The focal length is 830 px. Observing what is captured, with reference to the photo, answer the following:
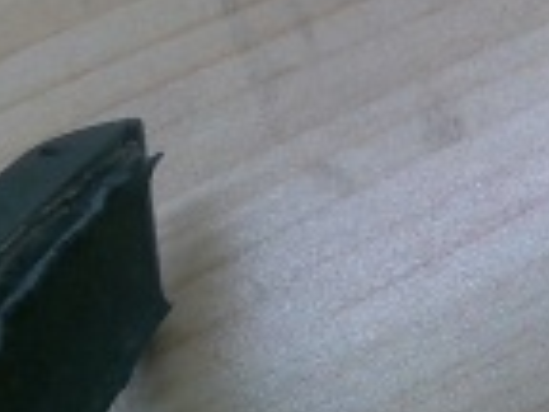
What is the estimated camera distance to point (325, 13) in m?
0.12

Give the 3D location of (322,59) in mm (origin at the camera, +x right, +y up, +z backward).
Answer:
(7, 21, -119)

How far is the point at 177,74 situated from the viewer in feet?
0.40

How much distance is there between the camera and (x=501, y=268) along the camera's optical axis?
0.350ft

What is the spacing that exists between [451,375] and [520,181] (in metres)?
0.03

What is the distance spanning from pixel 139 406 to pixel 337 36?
56 millimetres

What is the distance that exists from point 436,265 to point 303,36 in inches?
1.52

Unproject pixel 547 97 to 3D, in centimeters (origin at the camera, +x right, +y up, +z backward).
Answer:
(3.8, 1.5, -11.2)

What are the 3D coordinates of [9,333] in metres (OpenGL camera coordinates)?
(-0.020, -0.009, -0.070)

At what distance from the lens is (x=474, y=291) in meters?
0.11

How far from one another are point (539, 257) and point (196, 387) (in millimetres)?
46

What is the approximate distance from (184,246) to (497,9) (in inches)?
2.18

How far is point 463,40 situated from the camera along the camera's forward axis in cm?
11.6

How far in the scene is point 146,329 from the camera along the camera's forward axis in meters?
0.10

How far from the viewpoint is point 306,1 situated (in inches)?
4.79

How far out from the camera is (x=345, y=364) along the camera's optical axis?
0.351 ft

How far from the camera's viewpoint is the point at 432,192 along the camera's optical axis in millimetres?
111
